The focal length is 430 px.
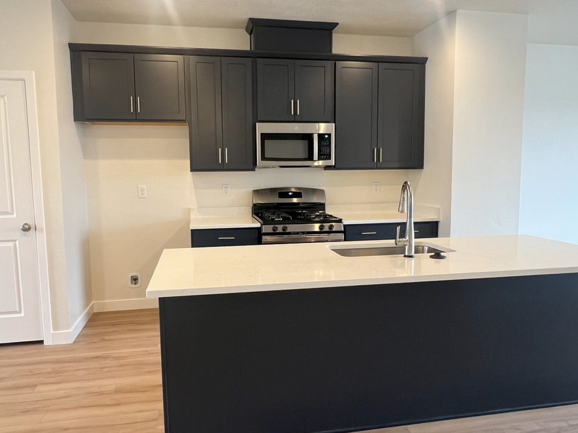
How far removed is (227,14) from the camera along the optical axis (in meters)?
3.55

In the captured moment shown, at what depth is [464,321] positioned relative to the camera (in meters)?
2.18

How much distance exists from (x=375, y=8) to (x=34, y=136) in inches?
111

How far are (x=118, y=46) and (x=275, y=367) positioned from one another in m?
2.89

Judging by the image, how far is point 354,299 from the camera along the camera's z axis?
6.72 feet

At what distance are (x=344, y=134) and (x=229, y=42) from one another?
1.38 meters

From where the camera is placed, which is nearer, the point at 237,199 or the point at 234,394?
the point at 234,394

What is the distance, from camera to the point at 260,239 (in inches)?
143

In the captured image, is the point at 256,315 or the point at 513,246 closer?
the point at 256,315

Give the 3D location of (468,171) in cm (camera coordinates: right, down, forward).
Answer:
(157, -39, 376)

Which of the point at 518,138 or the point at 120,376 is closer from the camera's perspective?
the point at 120,376

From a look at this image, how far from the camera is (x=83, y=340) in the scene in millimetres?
3298

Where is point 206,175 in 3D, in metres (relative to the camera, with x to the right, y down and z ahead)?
(-0.79, -0.39, 4.06)

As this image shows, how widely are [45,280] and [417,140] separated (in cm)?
345

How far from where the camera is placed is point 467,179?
376 cm

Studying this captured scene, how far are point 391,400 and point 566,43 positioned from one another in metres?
4.42

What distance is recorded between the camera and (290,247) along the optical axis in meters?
2.53

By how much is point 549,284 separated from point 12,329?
3630mm

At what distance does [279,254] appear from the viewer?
91.8 inches

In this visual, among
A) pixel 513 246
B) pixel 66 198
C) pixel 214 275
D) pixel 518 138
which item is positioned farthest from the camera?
pixel 518 138

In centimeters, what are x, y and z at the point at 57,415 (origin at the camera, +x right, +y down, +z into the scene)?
(-126, 108, 229)

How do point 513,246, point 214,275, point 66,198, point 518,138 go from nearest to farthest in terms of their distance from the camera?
point 214,275 < point 513,246 < point 66,198 < point 518,138

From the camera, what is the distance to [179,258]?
2.26 metres
